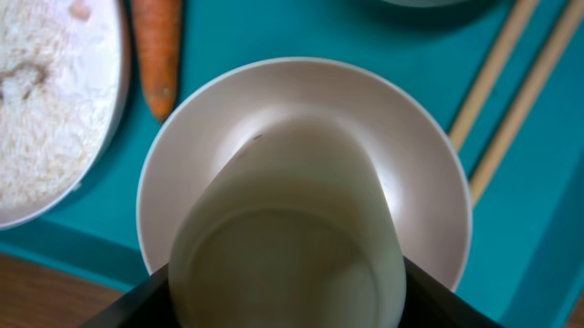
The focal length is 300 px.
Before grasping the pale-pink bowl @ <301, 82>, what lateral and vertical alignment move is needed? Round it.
right by 0 centimeters, up by 5 centimeters
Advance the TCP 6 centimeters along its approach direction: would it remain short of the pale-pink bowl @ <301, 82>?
no
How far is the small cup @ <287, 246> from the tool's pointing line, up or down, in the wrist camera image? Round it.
up by 3 centimeters
